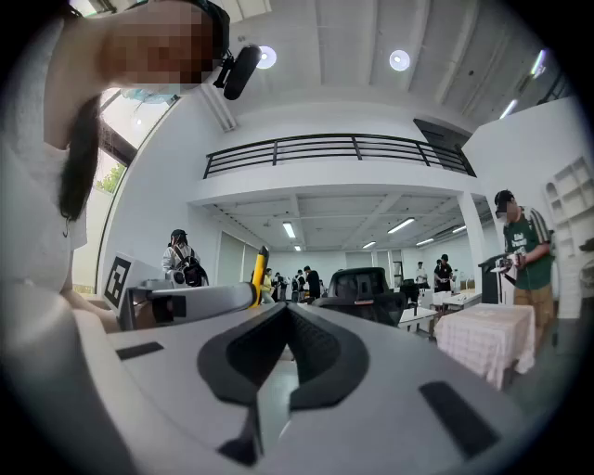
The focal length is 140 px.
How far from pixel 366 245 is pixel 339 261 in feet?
3.361

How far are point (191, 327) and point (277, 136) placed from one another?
3.270 meters

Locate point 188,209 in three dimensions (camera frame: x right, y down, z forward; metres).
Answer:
(-1.948, -0.515, 2.259)

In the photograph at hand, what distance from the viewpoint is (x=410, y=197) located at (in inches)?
93.72

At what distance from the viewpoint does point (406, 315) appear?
1436 mm

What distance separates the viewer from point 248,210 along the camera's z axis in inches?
123.05

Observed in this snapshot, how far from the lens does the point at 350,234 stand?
4231mm

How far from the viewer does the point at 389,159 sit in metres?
2.104

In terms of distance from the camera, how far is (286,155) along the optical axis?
235.7cm

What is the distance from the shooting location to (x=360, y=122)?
2394 mm

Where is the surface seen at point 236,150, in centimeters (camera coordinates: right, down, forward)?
(-118.5, -180.8, 256.3)

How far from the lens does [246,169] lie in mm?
2389

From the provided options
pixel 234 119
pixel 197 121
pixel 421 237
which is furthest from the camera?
pixel 421 237

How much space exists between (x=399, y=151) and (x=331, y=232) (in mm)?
2777

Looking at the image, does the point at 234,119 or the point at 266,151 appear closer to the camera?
the point at 266,151

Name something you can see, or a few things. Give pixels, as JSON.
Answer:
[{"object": "knife", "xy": [259, 268]}]

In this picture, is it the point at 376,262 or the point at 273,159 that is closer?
the point at 273,159

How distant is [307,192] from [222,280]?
9.344 feet
